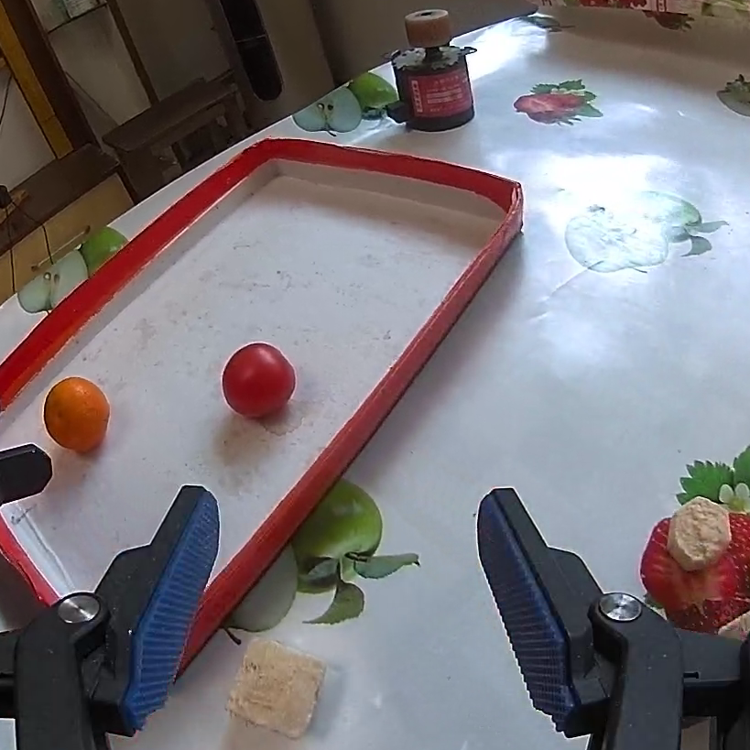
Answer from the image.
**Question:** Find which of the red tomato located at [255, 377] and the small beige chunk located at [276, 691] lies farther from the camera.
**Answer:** The more distant is the red tomato.

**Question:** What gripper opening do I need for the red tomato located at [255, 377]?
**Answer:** Probably around 1.3 in.

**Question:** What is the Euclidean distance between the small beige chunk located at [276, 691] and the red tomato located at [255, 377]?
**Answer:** About 5.2 in apart.

